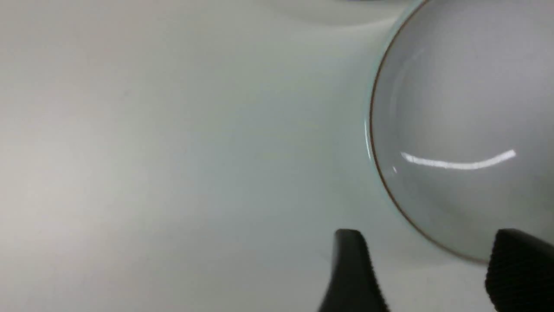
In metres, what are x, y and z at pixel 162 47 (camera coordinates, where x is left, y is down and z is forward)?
(0.061, -0.060, 0.207)

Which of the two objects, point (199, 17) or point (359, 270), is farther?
point (199, 17)

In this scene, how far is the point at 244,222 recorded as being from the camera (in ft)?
0.698

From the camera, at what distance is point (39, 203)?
212mm

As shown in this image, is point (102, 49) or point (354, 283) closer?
point (354, 283)

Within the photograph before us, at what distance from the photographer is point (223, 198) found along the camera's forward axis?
0.212 m

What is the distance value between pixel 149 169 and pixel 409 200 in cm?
14.2

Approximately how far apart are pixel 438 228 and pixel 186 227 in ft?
0.450

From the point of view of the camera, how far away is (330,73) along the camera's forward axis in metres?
0.208

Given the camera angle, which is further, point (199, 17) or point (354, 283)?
point (199, 17)

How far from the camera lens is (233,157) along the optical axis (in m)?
0.211

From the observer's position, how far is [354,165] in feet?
0.693

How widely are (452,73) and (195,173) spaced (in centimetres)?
14.7

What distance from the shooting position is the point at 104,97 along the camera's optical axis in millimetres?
209

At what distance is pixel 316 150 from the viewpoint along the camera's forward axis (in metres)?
0.211

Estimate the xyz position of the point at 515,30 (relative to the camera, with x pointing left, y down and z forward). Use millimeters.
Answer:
(-126, -69, 208)

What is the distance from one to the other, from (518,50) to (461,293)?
0.134 meters

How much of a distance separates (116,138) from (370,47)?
144 millimetres

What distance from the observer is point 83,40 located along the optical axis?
0.207m

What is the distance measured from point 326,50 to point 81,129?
0.137 metres

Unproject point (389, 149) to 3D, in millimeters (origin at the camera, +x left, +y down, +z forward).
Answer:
(-60, -6, 211)
